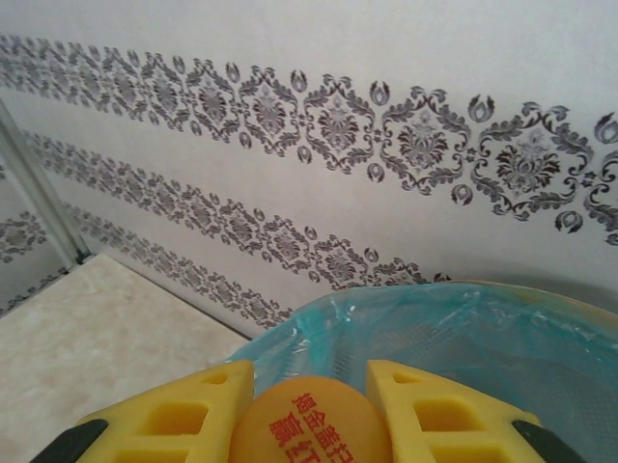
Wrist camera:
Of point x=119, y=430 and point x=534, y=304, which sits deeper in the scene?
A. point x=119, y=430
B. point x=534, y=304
B
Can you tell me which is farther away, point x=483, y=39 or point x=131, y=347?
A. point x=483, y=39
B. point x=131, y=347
B
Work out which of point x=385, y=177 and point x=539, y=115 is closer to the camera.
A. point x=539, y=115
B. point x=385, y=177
A
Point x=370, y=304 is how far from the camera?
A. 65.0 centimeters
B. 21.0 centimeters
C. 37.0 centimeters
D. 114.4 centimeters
B
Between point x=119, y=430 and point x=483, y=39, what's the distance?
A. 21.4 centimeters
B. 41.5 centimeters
A
